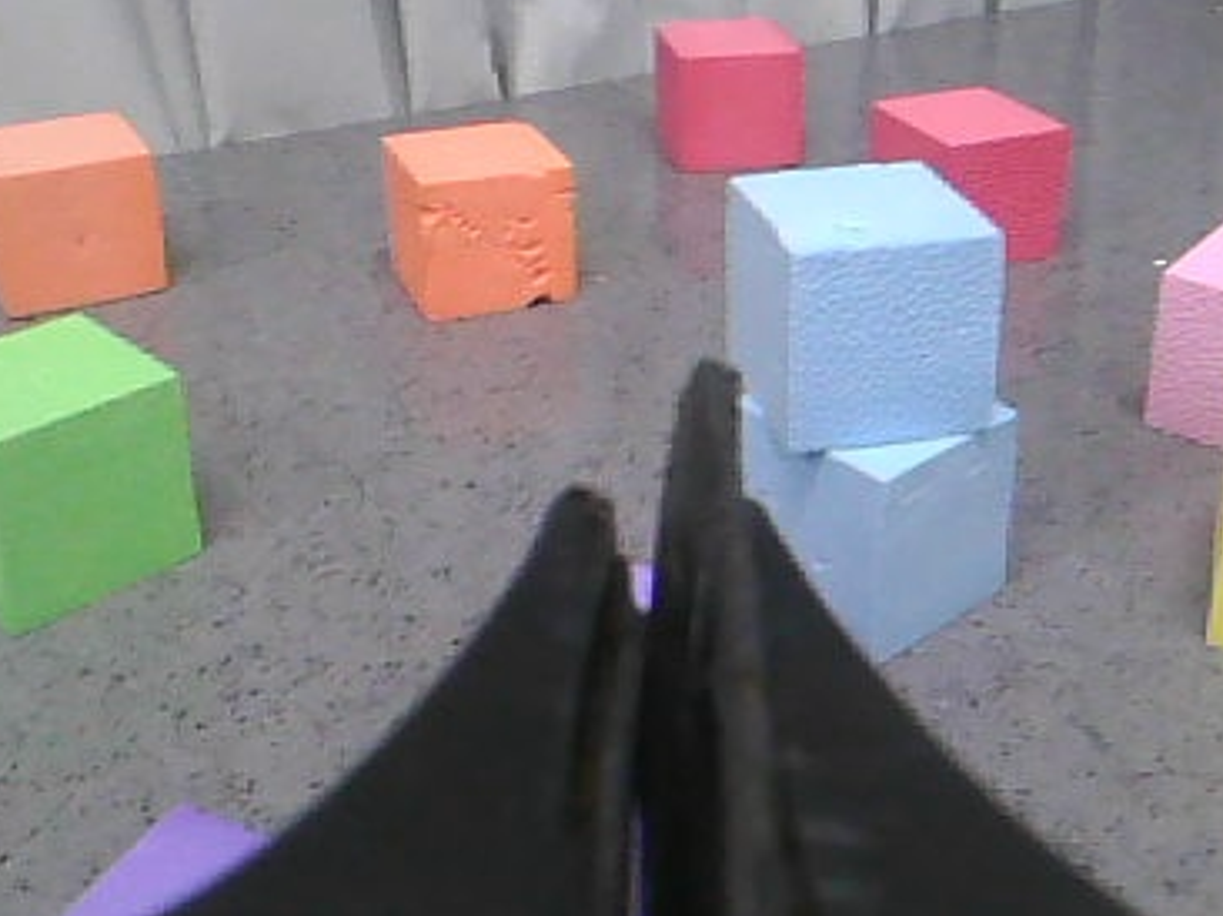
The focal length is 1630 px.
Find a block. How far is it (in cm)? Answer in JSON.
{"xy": [45, 432], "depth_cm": 45.0}
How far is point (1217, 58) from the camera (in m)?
0.981
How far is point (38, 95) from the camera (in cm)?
78.2
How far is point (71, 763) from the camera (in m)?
0.415
